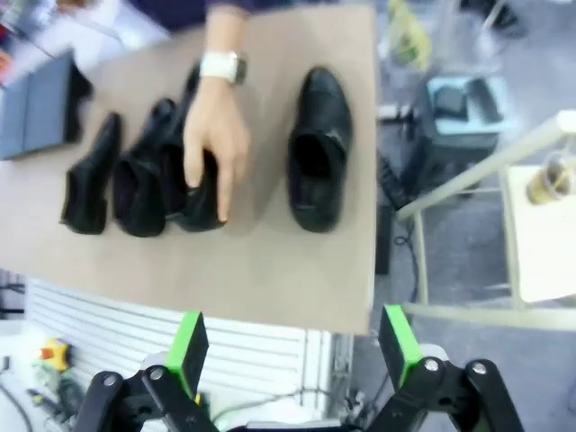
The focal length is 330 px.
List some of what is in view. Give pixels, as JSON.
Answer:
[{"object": "lone shoe", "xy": [316, 148]}]

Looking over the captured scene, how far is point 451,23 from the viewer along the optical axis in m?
0.758

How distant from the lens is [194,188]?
0.423m

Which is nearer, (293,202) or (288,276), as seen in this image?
(293,202)

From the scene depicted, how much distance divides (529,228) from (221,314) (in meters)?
0.656

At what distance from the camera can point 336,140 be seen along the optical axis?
422 millimetres

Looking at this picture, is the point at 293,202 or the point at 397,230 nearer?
the point at 293,202

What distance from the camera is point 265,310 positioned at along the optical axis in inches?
19.66

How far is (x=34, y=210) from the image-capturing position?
0.715 m

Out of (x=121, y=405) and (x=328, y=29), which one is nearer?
(x=121, y=405)

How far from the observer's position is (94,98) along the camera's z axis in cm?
69.3

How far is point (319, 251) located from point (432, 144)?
0.637m

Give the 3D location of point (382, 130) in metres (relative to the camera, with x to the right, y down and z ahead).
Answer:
(0.431, -0.425, 1.417)

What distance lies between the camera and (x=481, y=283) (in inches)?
46.60

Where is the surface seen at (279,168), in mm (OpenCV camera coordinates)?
(-14, -88, 526)

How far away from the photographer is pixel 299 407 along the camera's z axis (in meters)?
0.575

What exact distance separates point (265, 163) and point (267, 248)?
0.460 feet

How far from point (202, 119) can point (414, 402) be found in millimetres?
388
